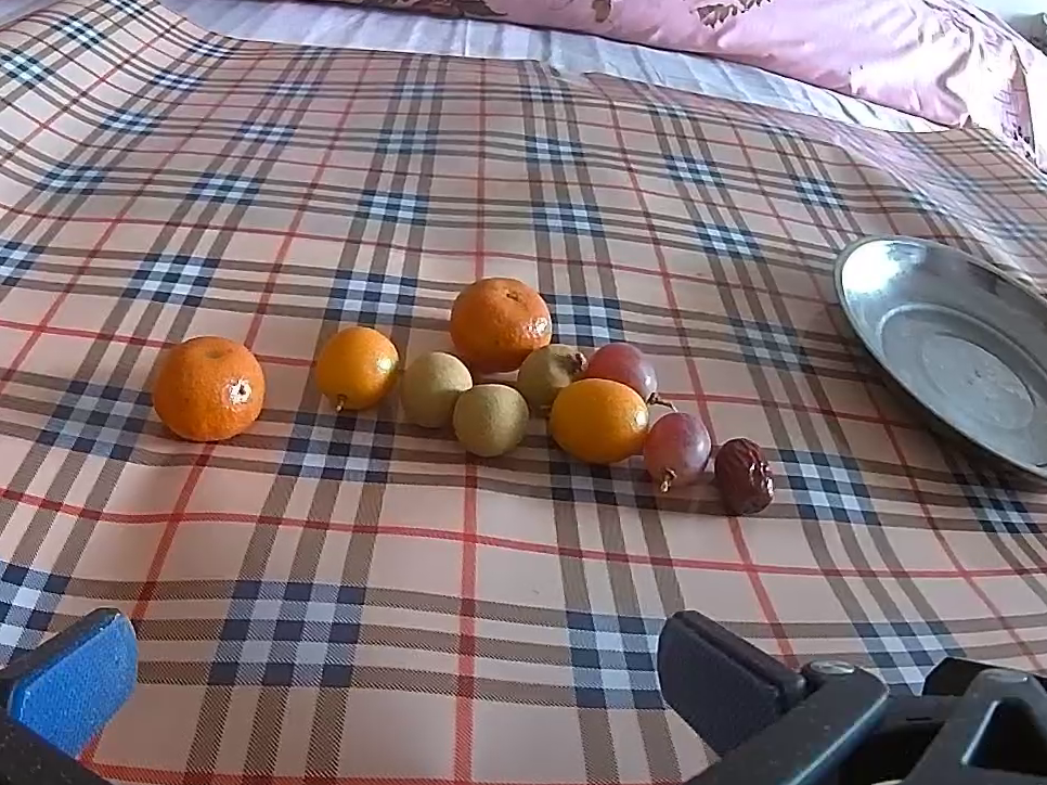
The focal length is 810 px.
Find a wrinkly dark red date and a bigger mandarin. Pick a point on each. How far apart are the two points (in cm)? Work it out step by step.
Wrinkly dark red date: at (745, 477), depth ≈ 28.0 cm
Bigger mandarin: at (208, 385), depth ≈ 29.0 cm
Difference across the image ≈ 20.1 cm
Depth difference = 29.0 - 28.0 = 1.0 cm
Straight-line distance = sqrt(difference across the image^2 + depth difference^2) = sqrt(20.1^2 + 1.0^2) = 20.1 cm
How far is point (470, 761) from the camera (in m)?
0.184
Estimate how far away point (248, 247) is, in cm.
40.2
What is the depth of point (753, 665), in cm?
10.2
